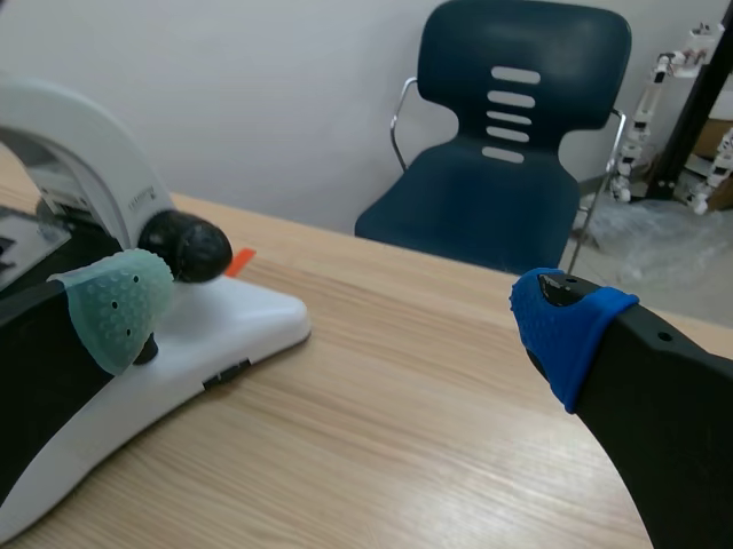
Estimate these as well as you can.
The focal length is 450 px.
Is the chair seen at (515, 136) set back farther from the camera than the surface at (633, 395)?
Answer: yes
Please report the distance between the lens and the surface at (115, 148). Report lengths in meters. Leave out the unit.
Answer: 0.299
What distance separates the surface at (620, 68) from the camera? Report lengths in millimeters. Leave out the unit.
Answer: 889
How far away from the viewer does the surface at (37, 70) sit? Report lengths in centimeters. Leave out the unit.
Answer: 93.3
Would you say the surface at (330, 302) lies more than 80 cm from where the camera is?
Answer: no
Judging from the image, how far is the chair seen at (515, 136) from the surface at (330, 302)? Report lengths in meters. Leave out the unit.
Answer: 0.887
